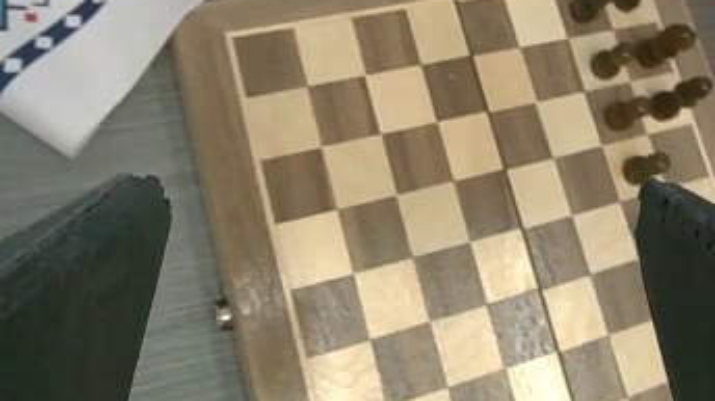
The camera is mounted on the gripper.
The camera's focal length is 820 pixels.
The gripper tips — how far from the board seen at (x=422, y=204)?
Around 24.7 cm
how much further does the gripper need to advance to be level with the dark pawn seen at (x=676, y=38)
Around 20.9 cm
Could you tell me how far to the left or right the dark pawn seen at (x=676, y=38) is from the fingers?
13.9 cm to the right
